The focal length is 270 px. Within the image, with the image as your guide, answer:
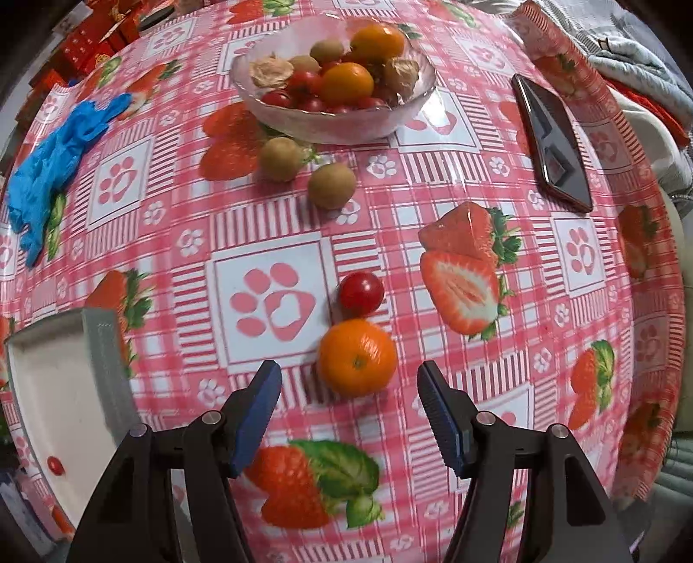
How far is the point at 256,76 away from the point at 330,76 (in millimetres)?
46

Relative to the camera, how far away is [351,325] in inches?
4.95

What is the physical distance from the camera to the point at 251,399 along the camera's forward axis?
0.280 feet

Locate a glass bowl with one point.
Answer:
[415, 101]

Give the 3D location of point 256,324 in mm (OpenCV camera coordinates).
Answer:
(-53, 16, 146)

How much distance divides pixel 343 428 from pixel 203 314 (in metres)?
0.107

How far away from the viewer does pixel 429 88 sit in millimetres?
114

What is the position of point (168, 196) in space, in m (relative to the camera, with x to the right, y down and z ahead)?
(-0.126, -0.069, 0.146)

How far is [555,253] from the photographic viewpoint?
167 mm

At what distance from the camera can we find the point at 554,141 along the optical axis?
17.0 cm

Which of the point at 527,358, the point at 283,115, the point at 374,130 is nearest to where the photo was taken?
the point at 283,115

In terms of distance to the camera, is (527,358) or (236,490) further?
(527,358)

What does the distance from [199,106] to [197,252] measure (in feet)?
0.434

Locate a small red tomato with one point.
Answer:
[55,466]

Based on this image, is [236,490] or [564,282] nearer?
[236,490]

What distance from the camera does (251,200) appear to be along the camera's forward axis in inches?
5.94

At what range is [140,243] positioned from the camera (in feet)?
0.465

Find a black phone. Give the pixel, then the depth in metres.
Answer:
[552,141], 0.170 metres

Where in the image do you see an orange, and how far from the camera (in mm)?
(358, 358), 117 mm

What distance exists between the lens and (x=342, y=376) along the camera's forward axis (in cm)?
11.8

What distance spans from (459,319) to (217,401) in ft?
0.516

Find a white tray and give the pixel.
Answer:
(60,389)

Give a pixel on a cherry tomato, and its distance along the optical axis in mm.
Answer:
(360,293), 133 mm
